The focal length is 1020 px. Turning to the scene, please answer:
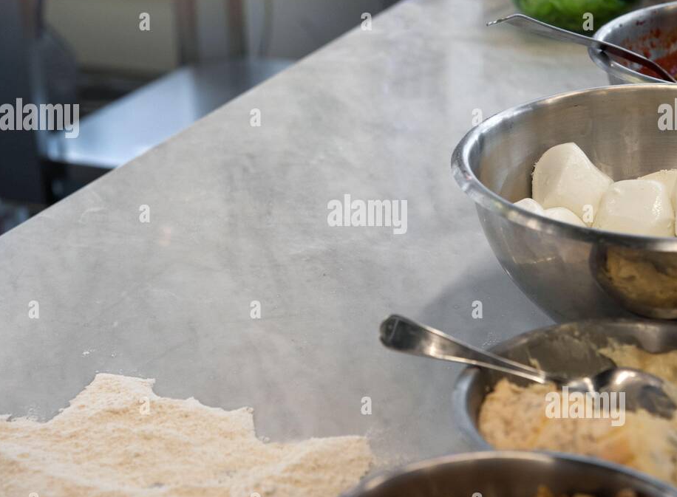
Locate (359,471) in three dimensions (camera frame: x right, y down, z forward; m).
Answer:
(0.02, 0.19, 0.87)

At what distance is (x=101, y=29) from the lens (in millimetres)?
4186

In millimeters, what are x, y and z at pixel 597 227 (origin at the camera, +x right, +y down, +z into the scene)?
(251, -20, 982)

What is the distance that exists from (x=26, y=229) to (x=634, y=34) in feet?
2.97

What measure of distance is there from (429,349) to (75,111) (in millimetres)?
2935

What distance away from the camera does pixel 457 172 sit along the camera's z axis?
947 millimetres

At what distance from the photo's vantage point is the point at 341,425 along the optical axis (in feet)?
3.06

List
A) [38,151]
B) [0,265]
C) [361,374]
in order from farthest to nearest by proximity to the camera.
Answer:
[38,151] → [0,265] → [361,374]

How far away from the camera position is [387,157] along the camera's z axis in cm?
149

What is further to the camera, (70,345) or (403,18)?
(403,18)

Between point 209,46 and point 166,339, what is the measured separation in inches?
108

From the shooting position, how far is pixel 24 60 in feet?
10.1

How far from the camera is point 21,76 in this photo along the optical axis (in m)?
3.10

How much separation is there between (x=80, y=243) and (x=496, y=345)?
614mm

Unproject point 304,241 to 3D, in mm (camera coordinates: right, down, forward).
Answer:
(-41, -8, 1259)

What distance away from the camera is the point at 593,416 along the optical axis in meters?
0.79

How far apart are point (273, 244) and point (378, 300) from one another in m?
0.19

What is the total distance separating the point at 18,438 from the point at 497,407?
17.0 inches

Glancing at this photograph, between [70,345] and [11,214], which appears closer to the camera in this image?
[70,345]

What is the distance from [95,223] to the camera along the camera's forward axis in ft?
4.33

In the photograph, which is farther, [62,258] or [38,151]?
[38,151]

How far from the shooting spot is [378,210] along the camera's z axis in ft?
4.38

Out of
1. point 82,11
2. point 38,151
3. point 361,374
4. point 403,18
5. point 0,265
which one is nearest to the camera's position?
point 361,374
